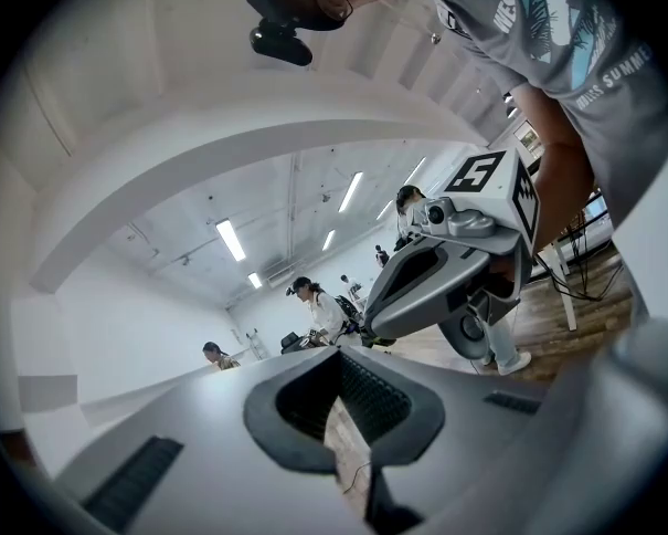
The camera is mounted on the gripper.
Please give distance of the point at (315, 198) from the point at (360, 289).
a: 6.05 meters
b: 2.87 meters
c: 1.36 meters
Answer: b
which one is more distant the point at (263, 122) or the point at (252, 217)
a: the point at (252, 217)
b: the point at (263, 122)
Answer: a
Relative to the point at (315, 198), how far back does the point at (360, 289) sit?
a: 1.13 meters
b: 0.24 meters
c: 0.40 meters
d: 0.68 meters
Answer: a
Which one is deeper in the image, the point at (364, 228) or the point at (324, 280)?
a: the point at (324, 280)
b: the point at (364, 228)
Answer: b
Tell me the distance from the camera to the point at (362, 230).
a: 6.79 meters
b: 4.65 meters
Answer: a
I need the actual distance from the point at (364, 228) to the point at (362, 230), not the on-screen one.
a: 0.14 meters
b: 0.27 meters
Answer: a
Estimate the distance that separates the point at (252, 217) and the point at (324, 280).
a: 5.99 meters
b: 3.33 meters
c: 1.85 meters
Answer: b
